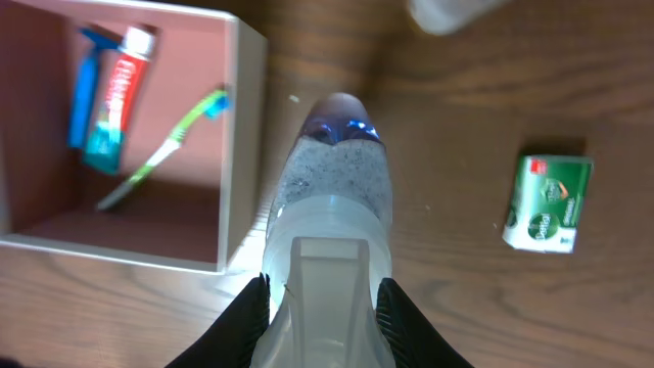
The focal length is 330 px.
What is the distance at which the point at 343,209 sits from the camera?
116mm

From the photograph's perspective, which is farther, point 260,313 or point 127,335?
point 127,335

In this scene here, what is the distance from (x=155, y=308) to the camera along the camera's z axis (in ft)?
1.25

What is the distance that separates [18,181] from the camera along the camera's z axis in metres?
0.27

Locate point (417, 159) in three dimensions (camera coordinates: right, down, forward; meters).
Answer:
(0.090, -0.021, 0.318)

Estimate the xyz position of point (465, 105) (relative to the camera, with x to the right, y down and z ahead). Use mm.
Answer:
(130, -70, 303)

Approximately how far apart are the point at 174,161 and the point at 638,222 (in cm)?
45.8

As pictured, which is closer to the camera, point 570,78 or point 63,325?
point 570,78

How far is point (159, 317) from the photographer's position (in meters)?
0.38

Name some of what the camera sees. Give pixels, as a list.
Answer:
- clear speckled bottle (332, 184)

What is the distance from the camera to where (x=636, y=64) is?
28.5 cm

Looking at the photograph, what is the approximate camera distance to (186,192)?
13.33 inches

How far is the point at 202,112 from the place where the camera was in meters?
0.32

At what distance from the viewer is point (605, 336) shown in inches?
13.84

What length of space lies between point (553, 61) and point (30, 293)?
605mm

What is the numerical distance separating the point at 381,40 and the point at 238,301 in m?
0.28

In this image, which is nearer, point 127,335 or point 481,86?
point 481,86

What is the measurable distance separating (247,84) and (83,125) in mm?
182
